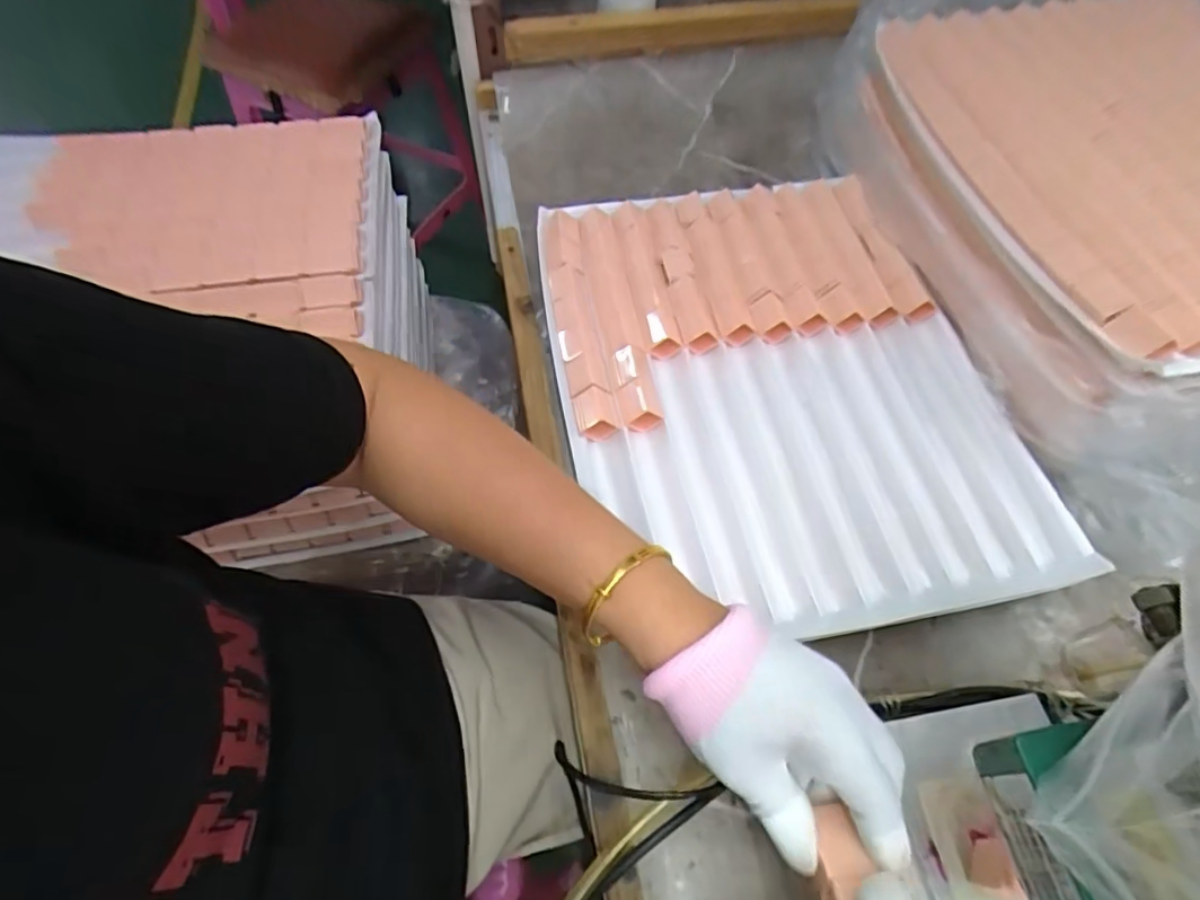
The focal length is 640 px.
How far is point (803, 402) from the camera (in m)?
0.465
